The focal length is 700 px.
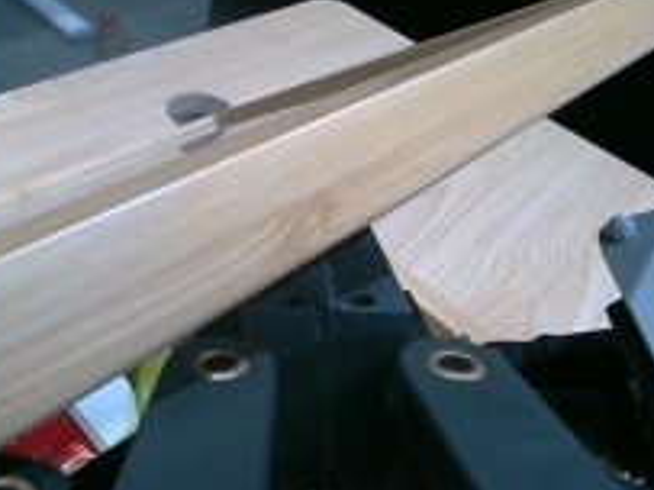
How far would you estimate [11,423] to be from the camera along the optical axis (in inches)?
2.25

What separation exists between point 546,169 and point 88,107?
0.334 m

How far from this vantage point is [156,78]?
49.4 cm

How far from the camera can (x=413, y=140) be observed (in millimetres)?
89

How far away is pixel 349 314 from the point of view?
0.082m

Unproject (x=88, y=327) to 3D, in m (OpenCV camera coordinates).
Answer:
(-0.022, 0.007, 0.062)

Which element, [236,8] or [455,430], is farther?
[236,8]

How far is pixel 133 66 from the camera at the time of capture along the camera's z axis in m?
0.500

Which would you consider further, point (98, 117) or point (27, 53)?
point (27, 53)

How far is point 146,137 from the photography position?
0.444 meters

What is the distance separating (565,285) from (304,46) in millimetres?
286

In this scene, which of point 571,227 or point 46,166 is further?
point 571,227

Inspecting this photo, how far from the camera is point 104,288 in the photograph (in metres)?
0.063

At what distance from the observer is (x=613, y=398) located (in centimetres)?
19.6

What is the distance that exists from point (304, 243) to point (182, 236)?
16mm

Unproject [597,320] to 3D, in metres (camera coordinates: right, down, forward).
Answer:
(0.155, 0.043, 0.435)

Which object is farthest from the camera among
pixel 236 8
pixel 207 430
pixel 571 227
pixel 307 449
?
pixel 236 8

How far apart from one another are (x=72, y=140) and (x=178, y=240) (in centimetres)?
38.7

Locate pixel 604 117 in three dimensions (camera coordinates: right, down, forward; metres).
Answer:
(0.356, -0.167, 0.963)

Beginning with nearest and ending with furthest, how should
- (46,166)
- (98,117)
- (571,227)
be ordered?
1. (46,166)
2. (98,117)
3. (571,227)

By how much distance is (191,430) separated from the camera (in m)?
0.063

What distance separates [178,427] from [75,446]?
0.161 m
